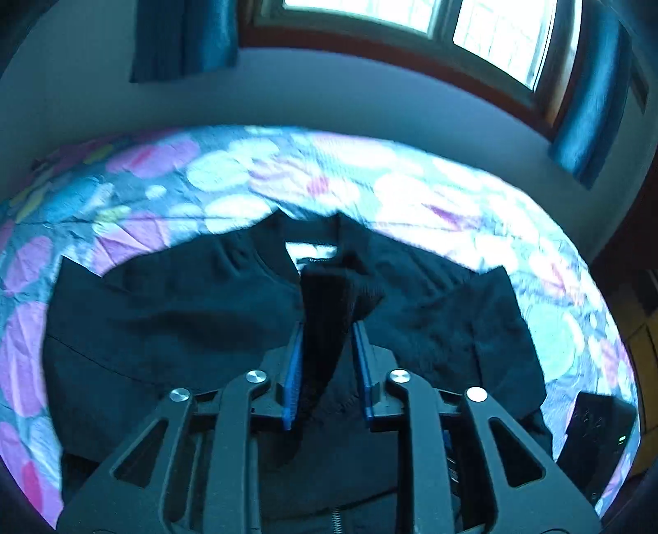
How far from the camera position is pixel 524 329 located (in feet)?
0.781

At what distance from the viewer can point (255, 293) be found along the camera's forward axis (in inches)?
9.21

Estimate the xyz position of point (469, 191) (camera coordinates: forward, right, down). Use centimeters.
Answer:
(45.8, 29.5, -15.5)

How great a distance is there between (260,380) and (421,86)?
779 millimetres

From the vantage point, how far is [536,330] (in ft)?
0.883

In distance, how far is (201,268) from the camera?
0.240 m

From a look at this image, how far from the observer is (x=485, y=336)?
0.767 feet

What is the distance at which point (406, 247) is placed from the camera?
0.316 metres

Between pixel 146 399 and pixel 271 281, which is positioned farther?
pixel 271 281

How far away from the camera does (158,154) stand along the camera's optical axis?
38.1cm

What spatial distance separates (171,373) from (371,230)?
27.2 cm

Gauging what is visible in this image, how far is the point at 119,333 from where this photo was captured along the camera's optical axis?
6.74 inches

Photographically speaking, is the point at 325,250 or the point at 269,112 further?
the point at 269,112

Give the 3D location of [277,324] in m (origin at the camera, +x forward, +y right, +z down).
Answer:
(0.218, -0.044, 0.052)

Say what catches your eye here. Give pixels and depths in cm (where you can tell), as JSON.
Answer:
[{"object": "black zip-up jacket", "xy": [197, 324], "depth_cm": 19.8}, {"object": "white neck label", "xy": [314, 252], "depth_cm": 28.8}, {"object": "window", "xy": [485, 37]}]

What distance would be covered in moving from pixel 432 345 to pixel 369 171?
31.9 cm

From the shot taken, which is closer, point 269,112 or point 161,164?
point 161,164

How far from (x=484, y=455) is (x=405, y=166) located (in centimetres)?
50.0
